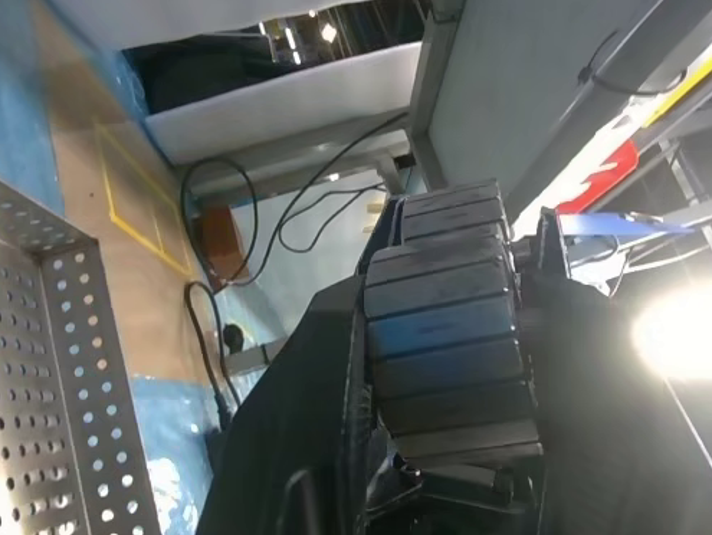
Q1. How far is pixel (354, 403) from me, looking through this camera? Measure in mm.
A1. approximately 69 millimetres

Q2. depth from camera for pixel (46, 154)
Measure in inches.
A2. approximately 17.9 inches

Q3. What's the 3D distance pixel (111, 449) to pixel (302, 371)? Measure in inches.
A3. approximately 13.2 inches

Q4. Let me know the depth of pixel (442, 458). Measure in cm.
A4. approximately 9.4 centimetres

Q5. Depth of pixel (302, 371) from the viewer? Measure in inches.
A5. approximately 2.9 inches

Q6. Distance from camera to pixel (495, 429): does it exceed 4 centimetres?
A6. yes

